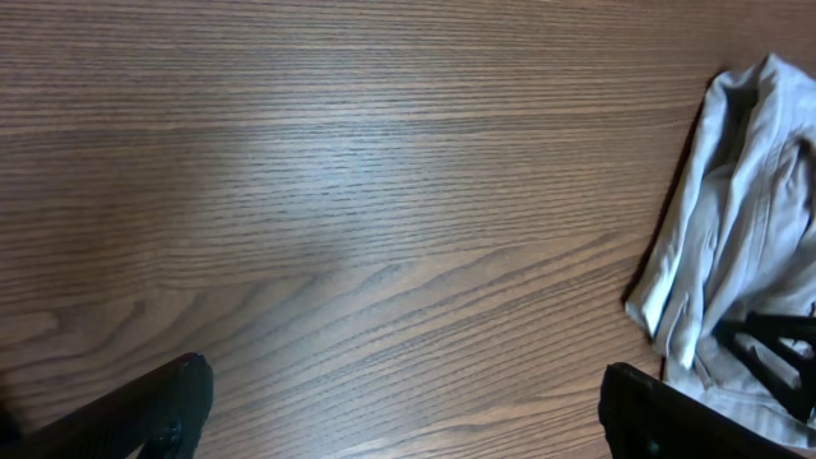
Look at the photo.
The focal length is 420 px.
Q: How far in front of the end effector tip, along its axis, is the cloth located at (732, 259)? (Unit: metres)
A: Approx. 0.232 m.
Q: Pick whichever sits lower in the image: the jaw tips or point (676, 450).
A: Point (676, 450) is lower in the image.
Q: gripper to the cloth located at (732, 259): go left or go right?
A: Going by the photo, right.
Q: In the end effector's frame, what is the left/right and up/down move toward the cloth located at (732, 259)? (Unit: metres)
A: It's 0.274 m right and 0.103 m down in the gripper's frame.
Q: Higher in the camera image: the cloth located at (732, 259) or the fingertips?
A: The cloth located at (732, 259) is higher in the camera image.
